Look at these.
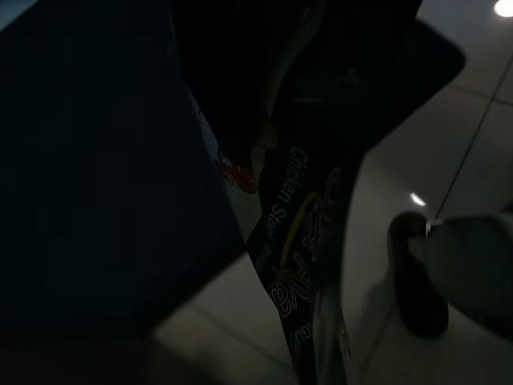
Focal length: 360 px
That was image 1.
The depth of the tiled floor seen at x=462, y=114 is 23.1 inches.
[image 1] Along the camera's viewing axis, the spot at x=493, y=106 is 22.7 inches out.
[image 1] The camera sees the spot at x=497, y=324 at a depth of 10.6 inches.
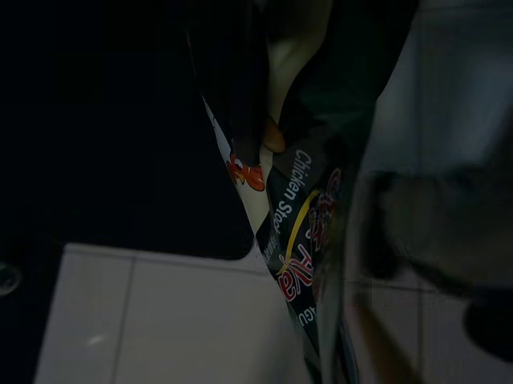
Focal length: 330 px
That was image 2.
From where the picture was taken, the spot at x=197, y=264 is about 24.4 inches away.
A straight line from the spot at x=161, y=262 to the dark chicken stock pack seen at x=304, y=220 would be 22.9 inches long.
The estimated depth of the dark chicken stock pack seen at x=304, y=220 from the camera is 3.6 inches.
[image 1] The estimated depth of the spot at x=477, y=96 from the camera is 23.0 inches.
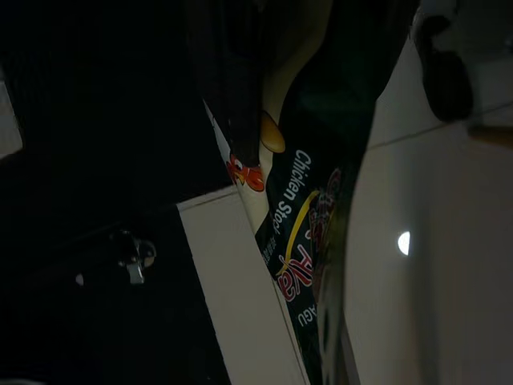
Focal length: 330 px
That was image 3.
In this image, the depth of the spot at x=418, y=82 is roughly 24.4 inches.
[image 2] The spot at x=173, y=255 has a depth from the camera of 24.4 inches.
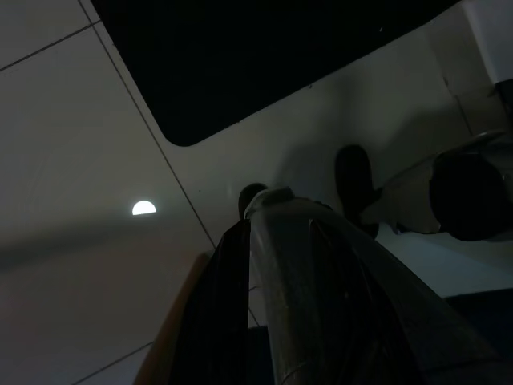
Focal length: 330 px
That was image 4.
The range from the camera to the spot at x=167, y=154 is 24.6 inches.
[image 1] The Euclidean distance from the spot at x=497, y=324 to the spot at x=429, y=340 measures 11.9 inches.
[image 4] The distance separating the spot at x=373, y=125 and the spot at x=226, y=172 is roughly 11.8 inches.
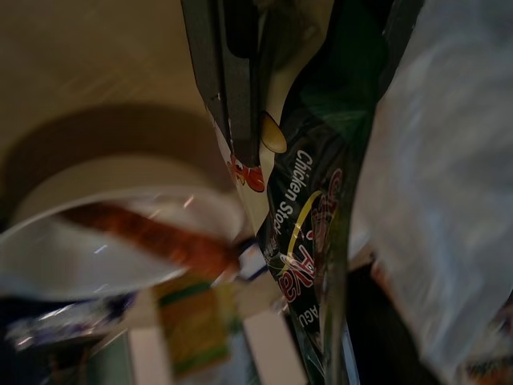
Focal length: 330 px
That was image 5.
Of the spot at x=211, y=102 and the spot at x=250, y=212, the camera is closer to the spot at x=211, y=102.
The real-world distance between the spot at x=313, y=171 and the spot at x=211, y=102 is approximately 1.1 inches.
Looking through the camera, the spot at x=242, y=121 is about 3.1 inches away.
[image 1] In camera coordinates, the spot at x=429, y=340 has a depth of 21.1 inches.
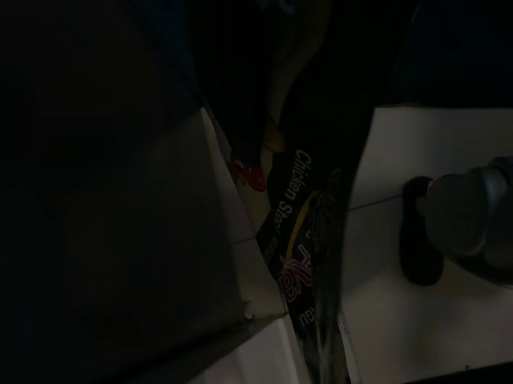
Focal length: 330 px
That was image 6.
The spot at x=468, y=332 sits 22.0 inches from the camera.
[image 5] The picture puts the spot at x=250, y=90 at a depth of 2.8 inches.
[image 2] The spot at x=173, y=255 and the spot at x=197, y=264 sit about 2.0 inches from each other.
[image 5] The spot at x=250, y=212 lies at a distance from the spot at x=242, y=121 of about 1.9 inches.
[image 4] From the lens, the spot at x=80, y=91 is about 23.7 inches away.
